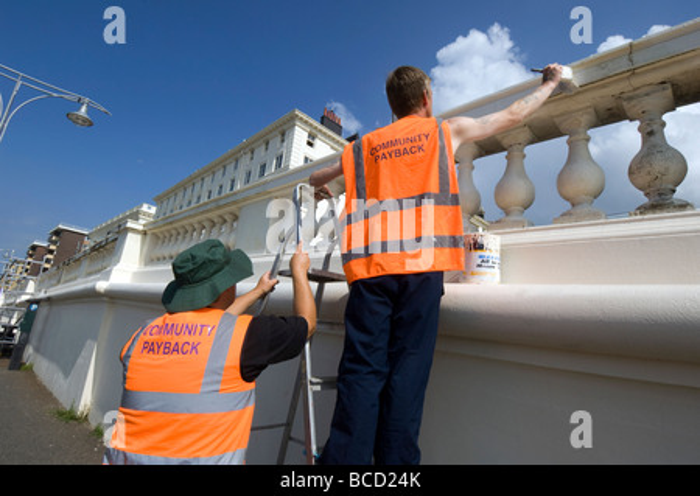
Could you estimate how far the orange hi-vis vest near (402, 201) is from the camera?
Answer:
It's roughly 63 inches from the lens.
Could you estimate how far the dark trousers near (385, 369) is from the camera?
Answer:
It's roughly 57 inches from the lens.
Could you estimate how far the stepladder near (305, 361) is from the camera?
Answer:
It's roughly 72 inches from the lens.
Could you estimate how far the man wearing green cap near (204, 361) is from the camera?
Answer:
It's roughly 63 inches from the lens.
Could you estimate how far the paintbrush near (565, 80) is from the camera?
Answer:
It's roughly 72 inches from the lens.
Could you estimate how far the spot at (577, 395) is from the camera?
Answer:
It's roughly 56 inches from the lens.
